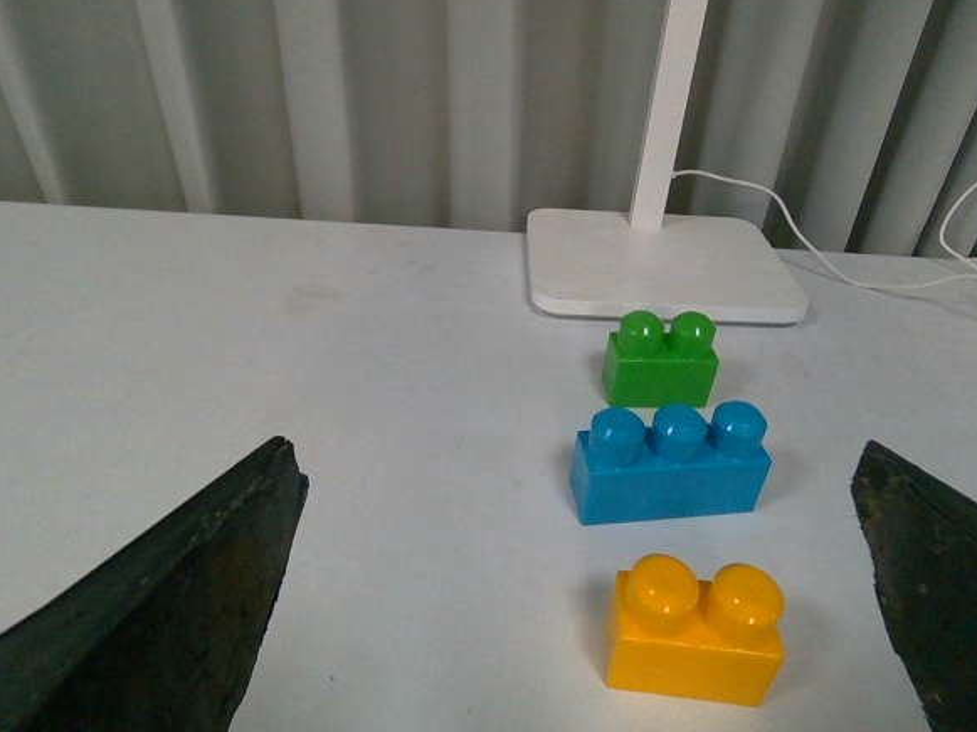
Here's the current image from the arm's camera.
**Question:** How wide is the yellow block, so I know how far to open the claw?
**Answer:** 6.6 centimeters, roughly.

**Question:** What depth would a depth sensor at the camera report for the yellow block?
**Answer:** It's about 25.7 centimeters away.

